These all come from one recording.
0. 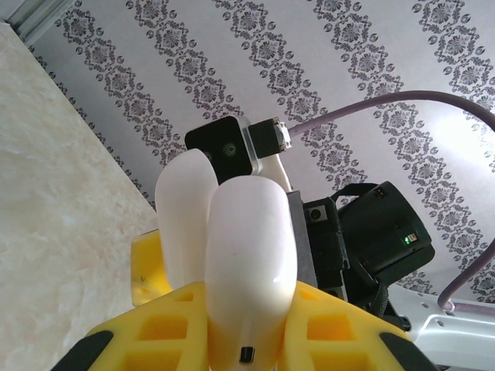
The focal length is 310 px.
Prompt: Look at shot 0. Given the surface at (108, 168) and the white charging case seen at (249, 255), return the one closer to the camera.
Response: That would be the white charging case seen at (249, 255).

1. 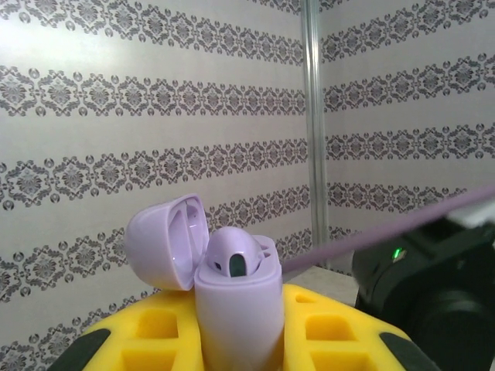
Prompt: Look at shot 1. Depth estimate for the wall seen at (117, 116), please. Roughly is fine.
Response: Depth: 54 cm.

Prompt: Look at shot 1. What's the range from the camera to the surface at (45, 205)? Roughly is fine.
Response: About 47 cm.

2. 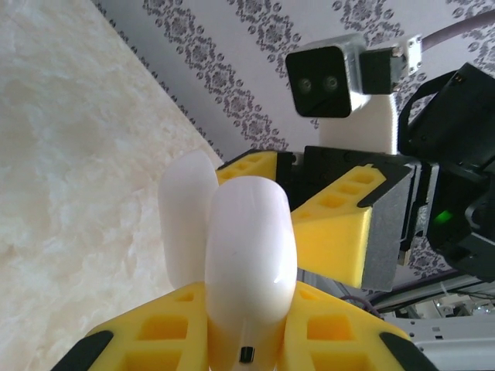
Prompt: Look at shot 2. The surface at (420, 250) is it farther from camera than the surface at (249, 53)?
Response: yes

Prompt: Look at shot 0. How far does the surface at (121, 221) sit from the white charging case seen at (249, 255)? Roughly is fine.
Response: Just about 47 cm.

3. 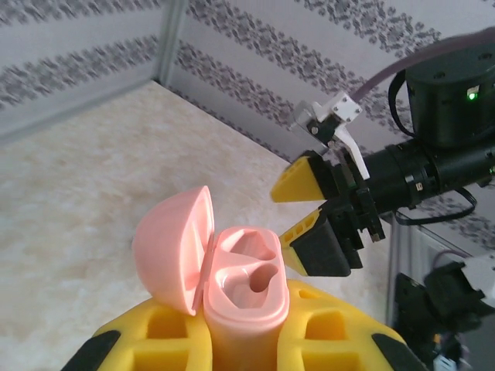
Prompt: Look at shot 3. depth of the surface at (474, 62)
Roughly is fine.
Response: About 20 cm from the camera.

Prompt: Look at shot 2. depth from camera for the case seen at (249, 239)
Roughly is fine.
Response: Its depth is about 6 cm.

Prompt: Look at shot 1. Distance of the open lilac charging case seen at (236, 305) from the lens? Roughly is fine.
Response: About 6 cm from the camera.

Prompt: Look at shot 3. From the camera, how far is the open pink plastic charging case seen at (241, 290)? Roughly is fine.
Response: Close to 8 cm.

